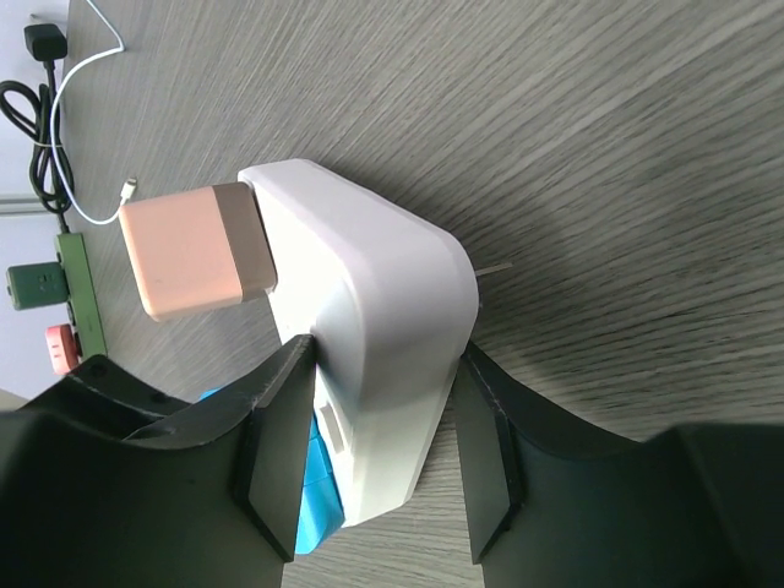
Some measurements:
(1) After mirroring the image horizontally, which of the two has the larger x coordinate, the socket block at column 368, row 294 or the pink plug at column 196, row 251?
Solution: the pink plug
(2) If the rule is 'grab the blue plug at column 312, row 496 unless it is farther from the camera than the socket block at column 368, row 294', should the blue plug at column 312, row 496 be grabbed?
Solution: no
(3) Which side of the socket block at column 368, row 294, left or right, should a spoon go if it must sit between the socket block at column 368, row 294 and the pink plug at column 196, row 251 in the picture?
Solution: left
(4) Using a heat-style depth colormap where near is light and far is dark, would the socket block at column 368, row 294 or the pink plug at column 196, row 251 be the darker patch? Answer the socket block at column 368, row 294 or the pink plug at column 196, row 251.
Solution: the pink plug
